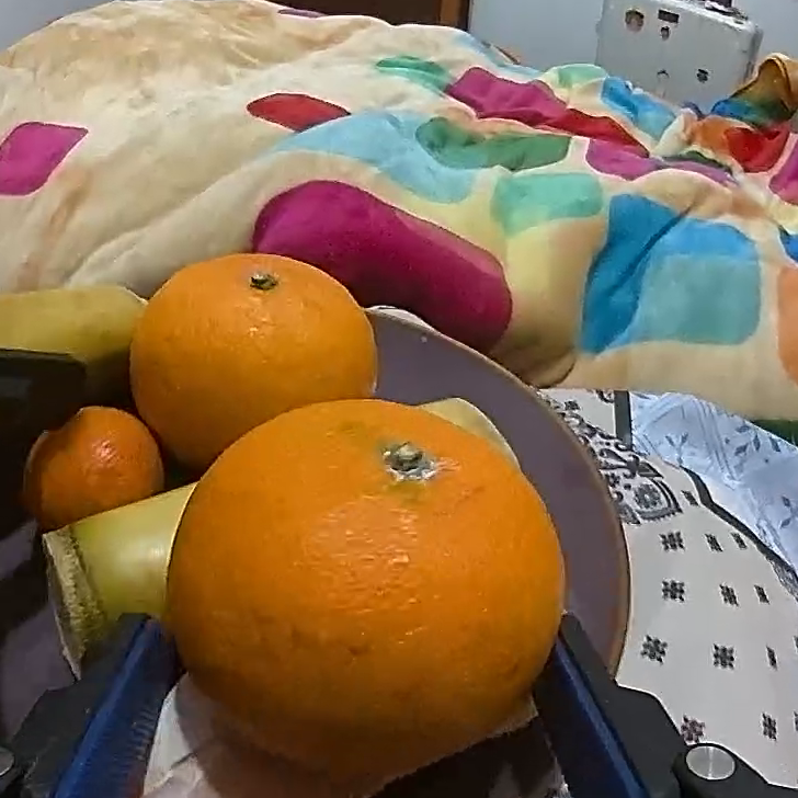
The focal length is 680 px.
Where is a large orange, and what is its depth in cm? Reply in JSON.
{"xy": [366, 574], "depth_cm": 8.6}
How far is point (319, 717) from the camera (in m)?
0.087
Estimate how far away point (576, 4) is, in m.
1.455
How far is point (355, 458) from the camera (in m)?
0.096
